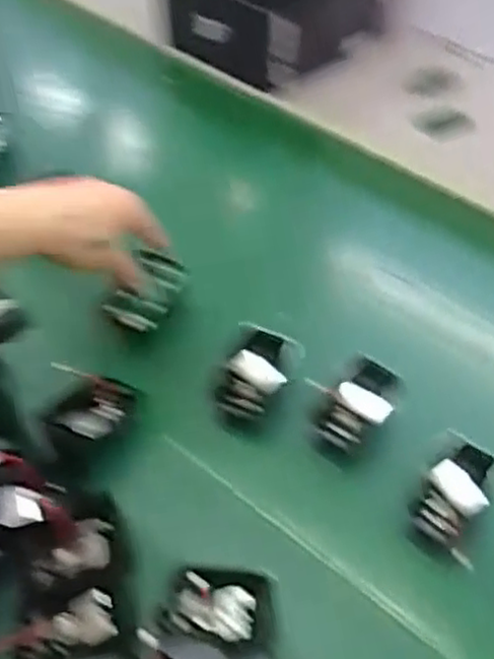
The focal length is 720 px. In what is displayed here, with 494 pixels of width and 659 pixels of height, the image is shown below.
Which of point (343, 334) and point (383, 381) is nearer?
point (383, 381)

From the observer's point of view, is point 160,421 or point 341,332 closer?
point 160,421

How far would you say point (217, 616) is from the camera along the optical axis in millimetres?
406

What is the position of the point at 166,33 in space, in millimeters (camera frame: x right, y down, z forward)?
(-101, -407, 1097)

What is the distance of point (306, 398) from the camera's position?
21.05 inches

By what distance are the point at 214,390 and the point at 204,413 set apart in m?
0.021

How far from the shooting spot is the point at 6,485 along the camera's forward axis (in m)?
0.484

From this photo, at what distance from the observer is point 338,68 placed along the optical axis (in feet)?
3.013

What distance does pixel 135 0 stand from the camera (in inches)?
41.41

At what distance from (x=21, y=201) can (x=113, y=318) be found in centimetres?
13.2

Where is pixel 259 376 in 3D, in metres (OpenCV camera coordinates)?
(0.012, 0.037, 0.547)

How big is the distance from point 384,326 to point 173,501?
15.38 inches

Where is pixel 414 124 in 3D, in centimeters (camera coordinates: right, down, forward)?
(20.1, -23.6, 86.0)

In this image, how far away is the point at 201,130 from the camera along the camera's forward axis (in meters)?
0.992

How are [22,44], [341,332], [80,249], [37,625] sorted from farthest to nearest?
[22,44] > [341,332] > [80,249] > [37,625]

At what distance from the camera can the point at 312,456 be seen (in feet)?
1.696

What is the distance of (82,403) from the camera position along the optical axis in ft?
1.733

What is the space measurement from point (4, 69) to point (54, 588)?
948 mm

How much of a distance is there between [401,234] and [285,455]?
316 millimetres

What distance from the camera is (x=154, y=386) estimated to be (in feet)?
1.804

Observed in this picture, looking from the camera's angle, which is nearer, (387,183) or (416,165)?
(387,183)

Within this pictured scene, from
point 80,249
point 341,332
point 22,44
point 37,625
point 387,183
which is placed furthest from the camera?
point 22,44

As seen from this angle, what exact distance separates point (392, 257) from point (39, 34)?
2.063 feet
